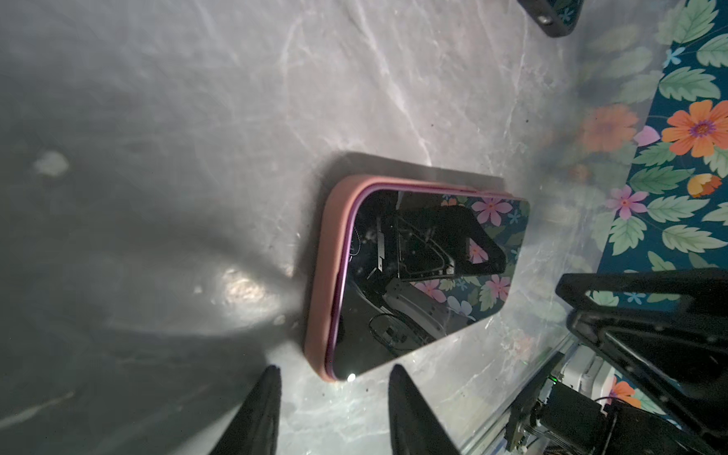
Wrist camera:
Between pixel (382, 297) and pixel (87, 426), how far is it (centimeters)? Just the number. 8.9
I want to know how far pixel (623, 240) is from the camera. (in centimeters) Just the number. 61.4
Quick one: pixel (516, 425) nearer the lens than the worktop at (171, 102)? No
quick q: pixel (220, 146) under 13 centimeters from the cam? Yes
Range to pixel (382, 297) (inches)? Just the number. 4.2
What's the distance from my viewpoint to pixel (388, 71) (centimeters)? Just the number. 10.1
